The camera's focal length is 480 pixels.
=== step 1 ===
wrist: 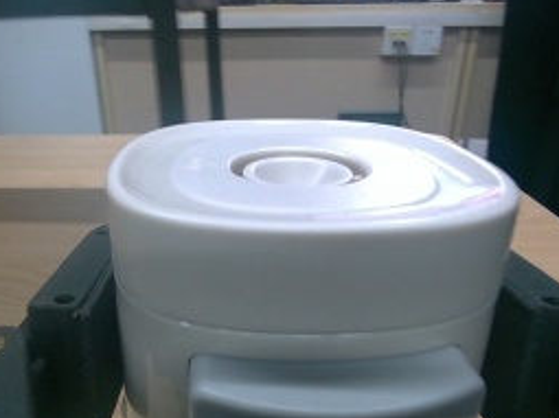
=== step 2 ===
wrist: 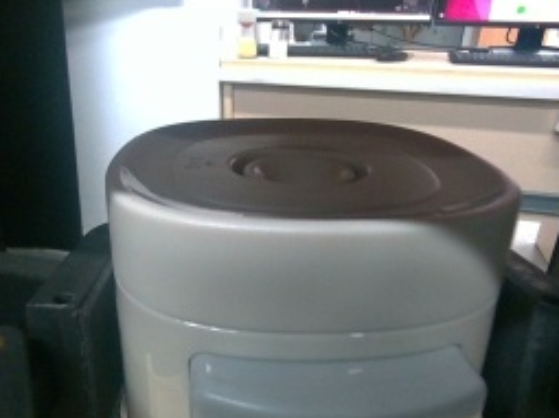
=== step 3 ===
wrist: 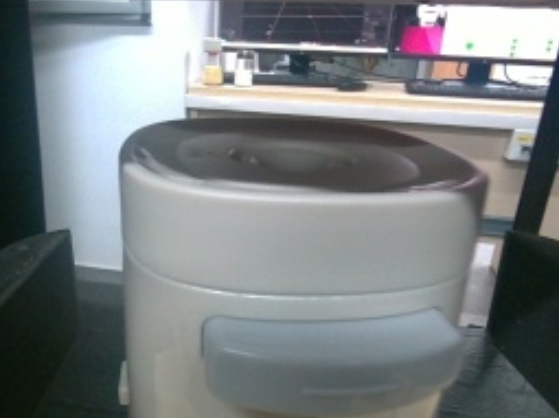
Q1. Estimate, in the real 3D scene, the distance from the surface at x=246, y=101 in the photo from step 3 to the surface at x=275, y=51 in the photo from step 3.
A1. 0.356 m.

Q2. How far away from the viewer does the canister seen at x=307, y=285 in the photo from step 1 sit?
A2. 0.059 m.

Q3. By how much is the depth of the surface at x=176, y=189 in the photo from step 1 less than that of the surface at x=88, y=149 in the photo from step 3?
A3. 1.453 m.

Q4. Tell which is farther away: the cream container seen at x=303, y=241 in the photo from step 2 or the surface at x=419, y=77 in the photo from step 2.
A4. The surface at x=419, y=77 in the photo from step 2.

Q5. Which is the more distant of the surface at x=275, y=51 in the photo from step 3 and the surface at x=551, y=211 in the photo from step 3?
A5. The surface at x=275, y=51 in the photo from step 3.

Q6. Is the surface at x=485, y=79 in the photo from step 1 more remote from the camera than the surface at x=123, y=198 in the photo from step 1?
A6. Yes.

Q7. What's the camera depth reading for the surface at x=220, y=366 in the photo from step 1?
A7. 0.061 m.

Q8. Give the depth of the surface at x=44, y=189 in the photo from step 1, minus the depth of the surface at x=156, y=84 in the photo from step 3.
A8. -1.017 m.

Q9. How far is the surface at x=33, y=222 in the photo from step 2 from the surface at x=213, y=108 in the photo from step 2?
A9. 0.698 m.

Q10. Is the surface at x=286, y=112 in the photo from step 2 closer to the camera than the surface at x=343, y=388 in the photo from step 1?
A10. No.

